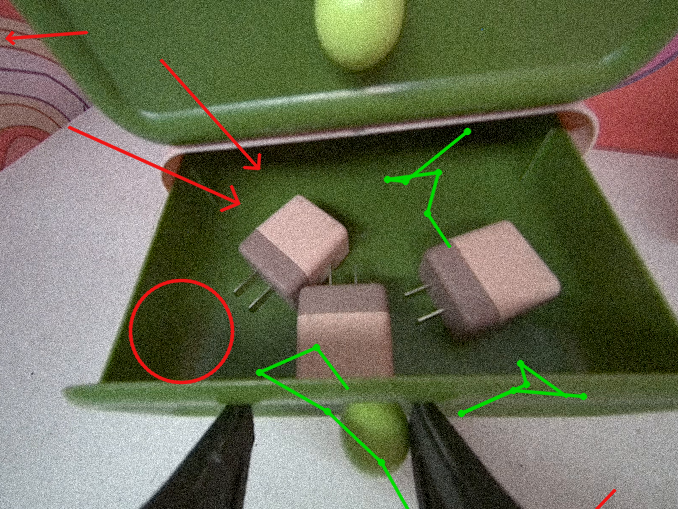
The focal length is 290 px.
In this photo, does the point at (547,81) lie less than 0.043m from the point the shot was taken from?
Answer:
No
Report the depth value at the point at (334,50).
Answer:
About 0.081m
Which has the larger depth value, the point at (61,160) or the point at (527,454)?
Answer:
The point at (61,160)
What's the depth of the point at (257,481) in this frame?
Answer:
About 0.178m
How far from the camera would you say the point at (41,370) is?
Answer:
About 0.232m
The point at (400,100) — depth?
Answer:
About 0.101m
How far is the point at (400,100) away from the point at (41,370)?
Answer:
About 0.327m
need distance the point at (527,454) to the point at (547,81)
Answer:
About 0.189m
